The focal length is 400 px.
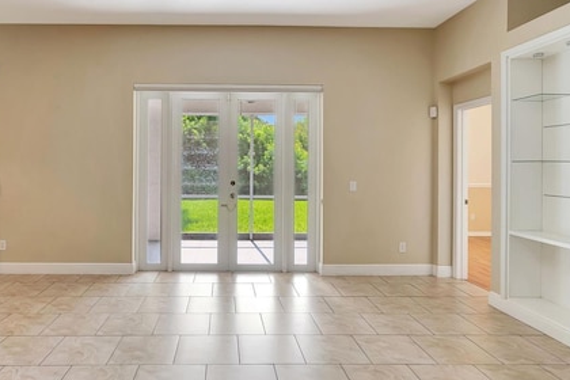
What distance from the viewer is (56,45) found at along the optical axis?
4515 millimetres

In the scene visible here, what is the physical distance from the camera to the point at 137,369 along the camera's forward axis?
270 centimetres

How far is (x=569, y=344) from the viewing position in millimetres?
3534

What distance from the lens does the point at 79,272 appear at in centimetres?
474

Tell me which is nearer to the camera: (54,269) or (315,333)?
(315,333)

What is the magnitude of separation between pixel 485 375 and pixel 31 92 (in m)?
5.31

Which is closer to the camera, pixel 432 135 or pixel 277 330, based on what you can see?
pixel 277 330

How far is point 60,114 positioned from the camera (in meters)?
4.59

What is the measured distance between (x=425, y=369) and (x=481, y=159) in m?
6.55

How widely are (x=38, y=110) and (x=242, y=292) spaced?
3343mm

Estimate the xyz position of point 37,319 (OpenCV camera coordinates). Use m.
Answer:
(-2.22, 1.16, 3.37)

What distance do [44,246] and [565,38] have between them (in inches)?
224

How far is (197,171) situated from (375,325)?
2.74 meters

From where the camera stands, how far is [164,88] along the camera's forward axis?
188 inches

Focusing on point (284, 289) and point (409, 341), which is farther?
point (284, 289)

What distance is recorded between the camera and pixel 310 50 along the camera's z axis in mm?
5039

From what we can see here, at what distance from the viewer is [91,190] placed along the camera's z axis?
4.72m

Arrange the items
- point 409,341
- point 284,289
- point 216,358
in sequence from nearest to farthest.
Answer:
1. point 216,358
2. point 409,341
3. point 284,289

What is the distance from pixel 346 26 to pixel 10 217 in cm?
487

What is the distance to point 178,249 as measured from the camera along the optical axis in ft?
16.8

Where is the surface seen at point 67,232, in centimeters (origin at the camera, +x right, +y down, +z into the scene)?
(-274, 54, 470)

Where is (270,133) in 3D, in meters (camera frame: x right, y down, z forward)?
(-0.21, -0.75, 5.20)

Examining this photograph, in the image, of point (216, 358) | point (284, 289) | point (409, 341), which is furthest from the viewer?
point (284, 289)
